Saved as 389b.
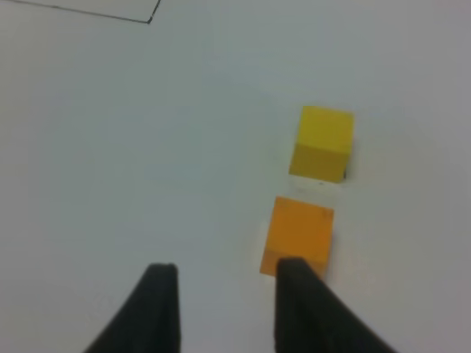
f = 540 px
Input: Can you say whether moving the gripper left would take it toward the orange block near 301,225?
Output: no
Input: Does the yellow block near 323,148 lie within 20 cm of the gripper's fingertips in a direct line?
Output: no
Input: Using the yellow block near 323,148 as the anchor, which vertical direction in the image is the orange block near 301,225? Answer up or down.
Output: down
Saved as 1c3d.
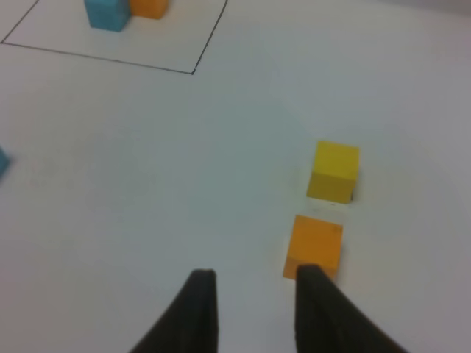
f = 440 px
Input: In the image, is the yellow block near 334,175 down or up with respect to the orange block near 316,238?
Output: up
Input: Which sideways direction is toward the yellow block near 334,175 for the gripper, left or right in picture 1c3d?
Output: right
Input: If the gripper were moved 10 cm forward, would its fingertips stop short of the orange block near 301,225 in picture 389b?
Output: yes
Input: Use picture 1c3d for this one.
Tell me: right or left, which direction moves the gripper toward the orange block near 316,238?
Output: right
